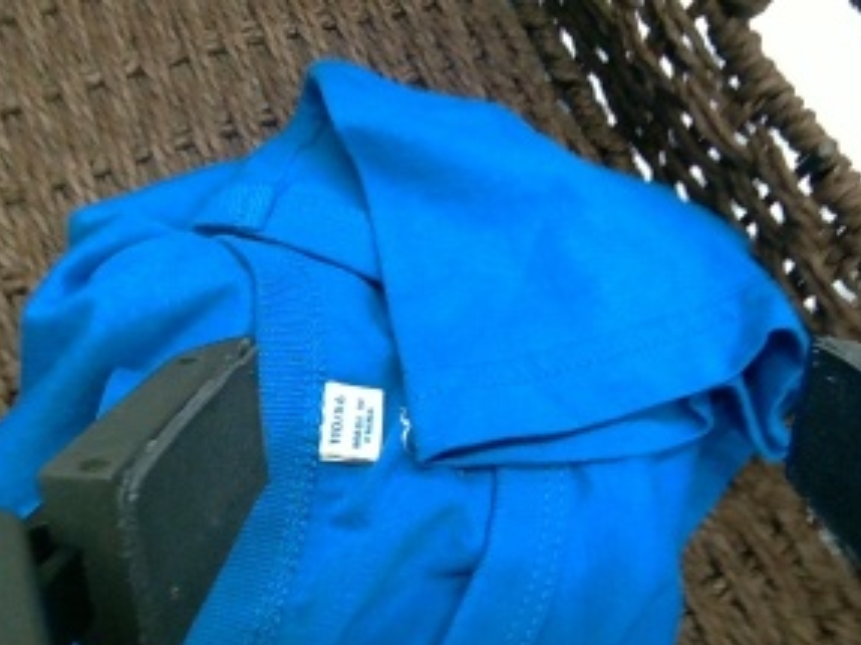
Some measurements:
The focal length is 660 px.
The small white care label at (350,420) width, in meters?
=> Roughly 0.012 meters
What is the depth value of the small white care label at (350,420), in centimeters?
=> Roughly 12.9 centimeters
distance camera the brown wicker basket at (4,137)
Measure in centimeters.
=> Roughly 17.3 centimeters
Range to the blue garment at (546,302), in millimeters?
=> Roughly 146 millimeters
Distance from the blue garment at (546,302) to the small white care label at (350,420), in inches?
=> Roughly 2.0 inches
